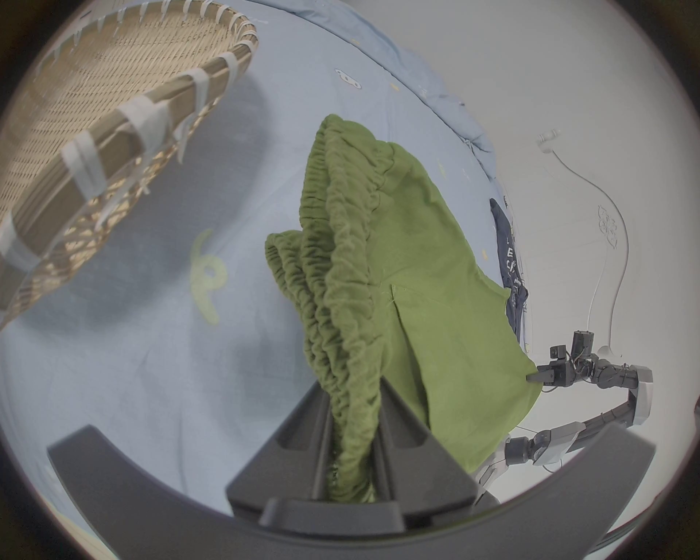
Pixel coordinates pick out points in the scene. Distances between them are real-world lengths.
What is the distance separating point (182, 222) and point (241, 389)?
0.359ft

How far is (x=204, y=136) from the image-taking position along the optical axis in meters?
0.096

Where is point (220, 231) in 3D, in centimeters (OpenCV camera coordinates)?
(-8.2, -3.1, 10.3)

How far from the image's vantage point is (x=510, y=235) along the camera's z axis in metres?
0.585

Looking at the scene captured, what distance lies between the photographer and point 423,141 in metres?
0.316

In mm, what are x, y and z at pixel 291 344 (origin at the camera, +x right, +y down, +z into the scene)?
(-39, 43, 120)

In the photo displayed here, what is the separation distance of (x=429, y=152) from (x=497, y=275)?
0.390 m

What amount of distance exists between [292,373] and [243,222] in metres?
0.107

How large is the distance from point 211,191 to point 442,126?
26.39 inches

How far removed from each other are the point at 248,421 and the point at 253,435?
1.1cm

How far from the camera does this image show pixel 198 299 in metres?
0.091

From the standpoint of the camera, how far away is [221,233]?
10.3cm

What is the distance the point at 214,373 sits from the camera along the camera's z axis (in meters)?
0.088

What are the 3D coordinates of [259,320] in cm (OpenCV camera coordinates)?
(-5.7, 2.5, 11.0)

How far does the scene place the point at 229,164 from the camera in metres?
0.108

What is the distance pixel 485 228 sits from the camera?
458 millimetres

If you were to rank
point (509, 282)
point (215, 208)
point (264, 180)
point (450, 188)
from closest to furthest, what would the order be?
point (215, 208), point (264, 180), point (450, 188), point (509, 282)

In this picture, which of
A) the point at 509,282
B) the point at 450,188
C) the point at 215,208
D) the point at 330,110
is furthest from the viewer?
the point at 509,282

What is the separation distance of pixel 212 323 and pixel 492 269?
0.585 meters

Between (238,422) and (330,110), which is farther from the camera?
(330,110)

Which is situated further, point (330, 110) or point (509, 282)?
point (509, 282)

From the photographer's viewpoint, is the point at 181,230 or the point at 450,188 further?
the point at 450,188

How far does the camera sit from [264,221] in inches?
4.74
